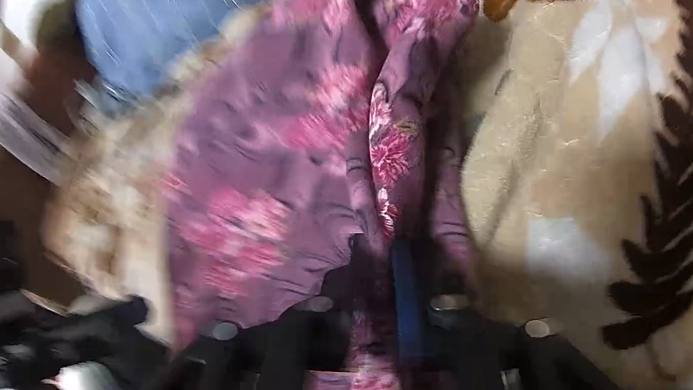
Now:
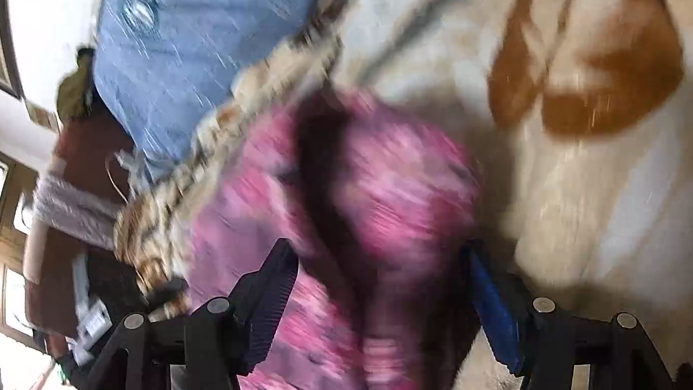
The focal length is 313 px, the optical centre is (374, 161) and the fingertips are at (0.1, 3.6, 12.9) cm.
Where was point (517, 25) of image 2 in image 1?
out of view
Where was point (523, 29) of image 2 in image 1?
out of view
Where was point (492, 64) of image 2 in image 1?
out of view
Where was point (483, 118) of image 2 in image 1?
[478, 16]
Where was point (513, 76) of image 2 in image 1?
out of view
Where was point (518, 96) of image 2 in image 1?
out of view
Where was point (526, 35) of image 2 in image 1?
out of view
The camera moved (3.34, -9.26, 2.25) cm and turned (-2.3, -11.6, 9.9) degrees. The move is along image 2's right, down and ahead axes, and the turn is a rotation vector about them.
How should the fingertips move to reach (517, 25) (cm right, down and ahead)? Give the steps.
Same point in image 1: out of view, so can't triangulate
Estimated depth ≈ 12.2 cm
Right of the camera ≈ 6.5 cm
Down from the camera ≈ -6.2 cm
From the fingertips = (right, down, depth) - fingertips = (6.5, -6.2, 12.2) - (0.1, 3.6, 12.9) = (6.4, -9.8, -0.7) cm
Between the fingers? no
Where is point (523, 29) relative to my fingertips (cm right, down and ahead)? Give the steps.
Same point in image 1: out of view, so can't triangulate
Estimated depth ≈ 11.6 cm
Right of the camera ≈ 6.5 cm
Down from the camera ≈ -5.8 cm
From the fingertips = (right, down, depth) - fingertips = (6.5, -5.8, 11.6) - (0.1, 3.6, 12.9) = (6.4, -9.4, -1.3) cm
Between the fingers? no
